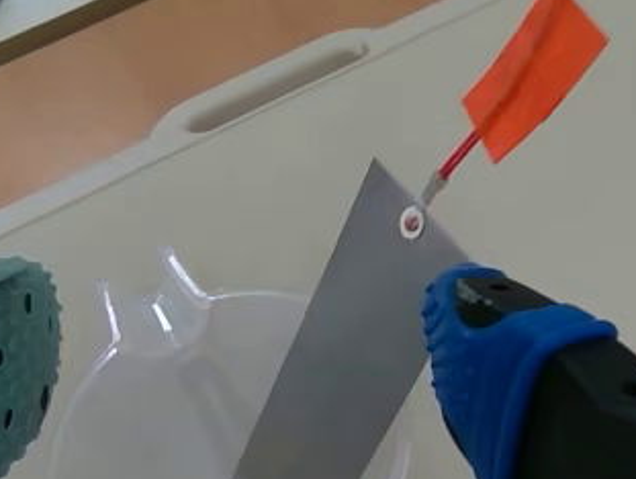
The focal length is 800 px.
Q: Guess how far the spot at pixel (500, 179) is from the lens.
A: About 0.359 m from the camera.
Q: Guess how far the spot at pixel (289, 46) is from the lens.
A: About 0.786 m from the camera.
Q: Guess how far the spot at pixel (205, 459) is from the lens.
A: About 0.264 m from the camera.
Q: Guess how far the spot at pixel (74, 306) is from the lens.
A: About 0.348 m from the camera.
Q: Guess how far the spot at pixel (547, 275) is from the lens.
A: About 0.325 m from the camera.
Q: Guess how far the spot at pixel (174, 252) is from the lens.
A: About 0.358 m from the camera.
